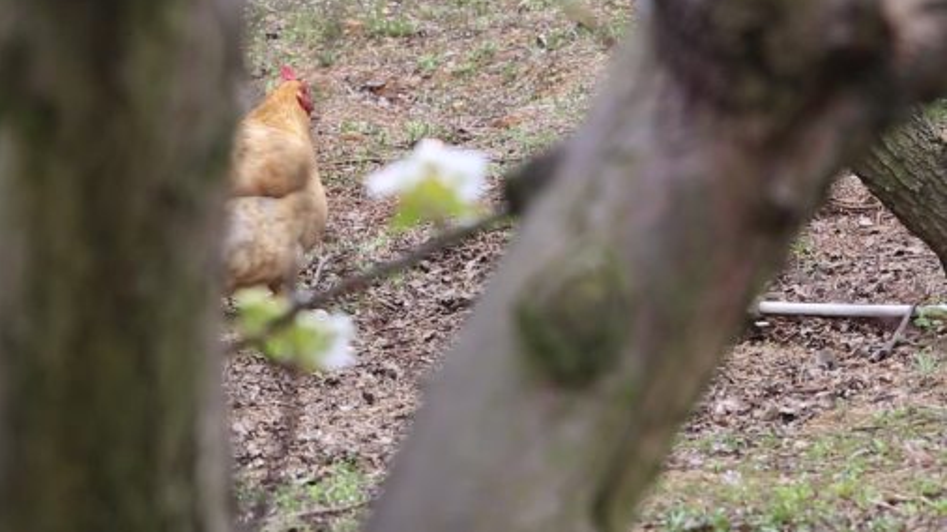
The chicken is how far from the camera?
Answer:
3.62 meters
